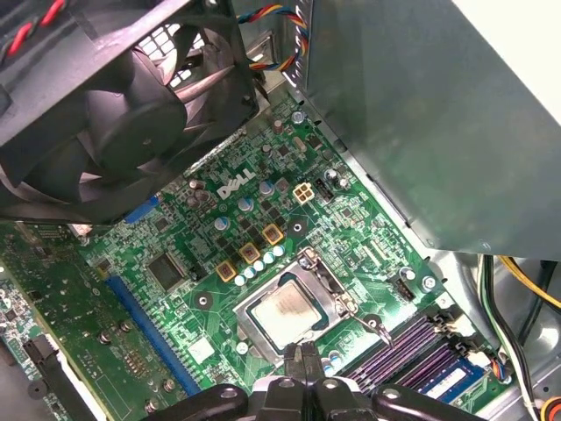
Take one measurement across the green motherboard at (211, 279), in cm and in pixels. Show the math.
Real span ≈ 18.3 cm
Endpoints: (63, 348), (377, 204)
Span in pixels = sqrt((377 - 63)^2 + (348 - 204)^2) = 345 px
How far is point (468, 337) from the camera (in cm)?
19.7
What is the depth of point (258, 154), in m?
0.225
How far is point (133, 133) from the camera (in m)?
0.118
